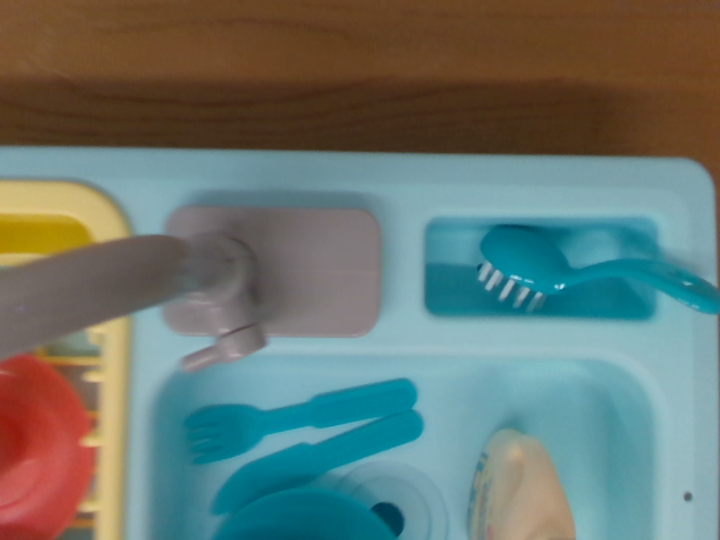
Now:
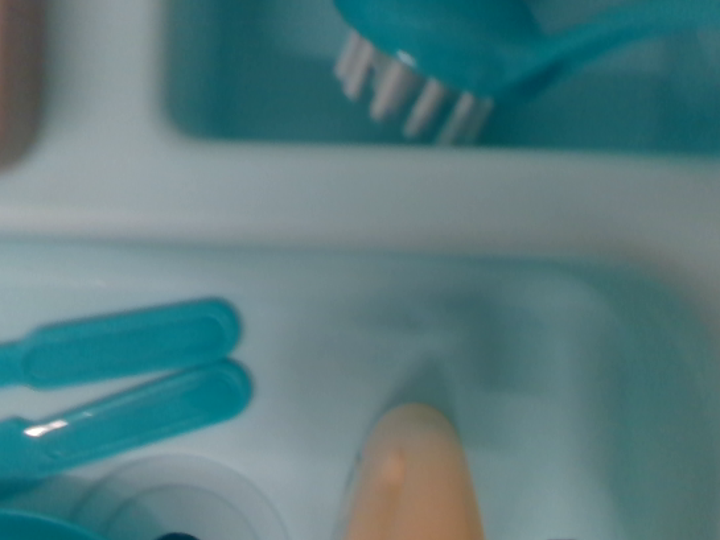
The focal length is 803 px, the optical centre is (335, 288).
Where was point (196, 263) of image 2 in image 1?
[395, 361]
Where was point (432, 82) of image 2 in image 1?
[526, 287]
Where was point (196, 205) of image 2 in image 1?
[438, 342]
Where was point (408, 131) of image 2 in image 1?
[515, 306]
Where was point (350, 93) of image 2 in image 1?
[487, 288]
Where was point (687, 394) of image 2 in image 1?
[638, 414]
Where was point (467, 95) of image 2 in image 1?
[539, 292]
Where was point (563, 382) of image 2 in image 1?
[580, 415]
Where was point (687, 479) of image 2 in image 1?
[641, 451]
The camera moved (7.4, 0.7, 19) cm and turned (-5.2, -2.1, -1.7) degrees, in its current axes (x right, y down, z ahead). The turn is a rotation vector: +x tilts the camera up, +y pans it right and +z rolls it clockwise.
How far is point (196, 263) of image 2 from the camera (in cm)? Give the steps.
In image 1: (395, 361)
Lens distortion: small
Without the rotation = (395, 361) rotated by (5.2, 2.1, 1.7) degrees = (423, 290)
Shift in x = 423 - 196 = 227 px
Pixels from centre = 423 - 335 = 88 px
Depth = (focal length * move right - pixels from centre * move ahead) / shift = (803 * 7.4 - 88 * 19) / 227 = (5942.2 - 1672) / 227 = 4270.2 / 227 = 18.8 cm
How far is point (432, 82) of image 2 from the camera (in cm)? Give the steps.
In image 1: (526, 287)
Lens distortion: small
Without the rotation = (526, 287) rotated by (5.2, 2.1, 1.7) degrees = (559, 220)
Shift in y = 220 - 82 = 138 px
Pixels from centre = 220 - 288 = -68 px
Depth = (focal length * move down - pixels from centre * move ahead) / shift = (803 * 0.7 - (-68) * 19) / 138 = (562.1 - (-1292)) / 138 = 1854.1 / 138 = 13.4 cm
